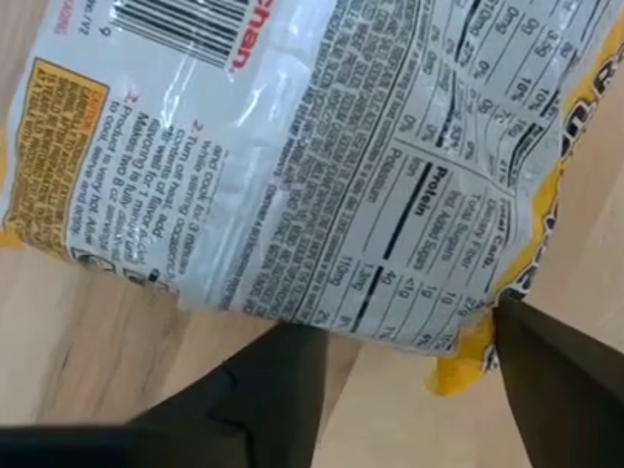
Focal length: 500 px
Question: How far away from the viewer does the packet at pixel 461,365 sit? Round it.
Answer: approx. 11cm

